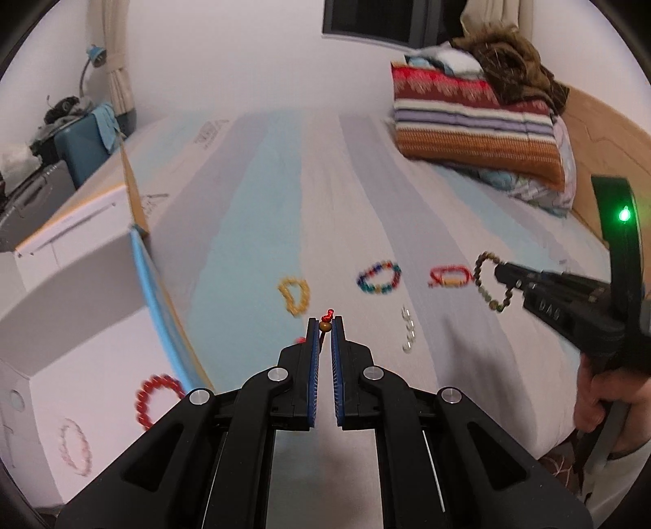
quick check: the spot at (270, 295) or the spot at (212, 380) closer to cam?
The spot at (212, 380).
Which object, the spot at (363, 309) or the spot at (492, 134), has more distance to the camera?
The spot at (492, 134).
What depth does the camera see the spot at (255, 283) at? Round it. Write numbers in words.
Thirty-three centimetres.
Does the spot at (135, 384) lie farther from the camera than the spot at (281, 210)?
No.
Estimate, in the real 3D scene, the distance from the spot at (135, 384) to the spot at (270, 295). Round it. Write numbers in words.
Twenty-one centimetres.
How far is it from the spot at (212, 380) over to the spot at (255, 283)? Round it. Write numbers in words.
Fourteen centimetres.
